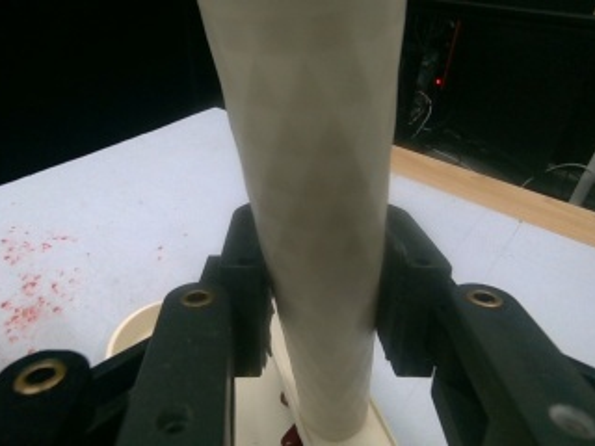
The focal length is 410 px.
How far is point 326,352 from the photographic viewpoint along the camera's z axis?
87 mm

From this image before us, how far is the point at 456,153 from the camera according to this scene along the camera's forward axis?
1883mm

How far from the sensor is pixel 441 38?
1.721 m

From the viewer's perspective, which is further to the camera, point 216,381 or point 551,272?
point 551,272

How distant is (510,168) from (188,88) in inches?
51.57

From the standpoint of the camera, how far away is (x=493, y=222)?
0.354 meters

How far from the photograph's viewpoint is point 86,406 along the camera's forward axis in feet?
0.183

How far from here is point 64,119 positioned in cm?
99.1

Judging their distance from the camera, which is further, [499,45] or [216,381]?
[499,45]

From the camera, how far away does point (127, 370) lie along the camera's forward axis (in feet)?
0.219

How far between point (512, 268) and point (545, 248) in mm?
44

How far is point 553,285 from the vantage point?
11.59 inches

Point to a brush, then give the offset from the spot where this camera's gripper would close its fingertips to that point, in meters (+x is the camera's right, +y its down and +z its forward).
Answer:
[313, 186], offset (-0.003, -0.012, -0.051)

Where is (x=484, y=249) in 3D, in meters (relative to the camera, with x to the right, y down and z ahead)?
(0.147, 0.021, 0.323)

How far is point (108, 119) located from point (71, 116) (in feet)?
0.340

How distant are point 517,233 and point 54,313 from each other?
35.5 centimetres

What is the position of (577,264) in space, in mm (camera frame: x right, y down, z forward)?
(212, 32, 312)

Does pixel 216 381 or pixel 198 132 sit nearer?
pixel 216 381
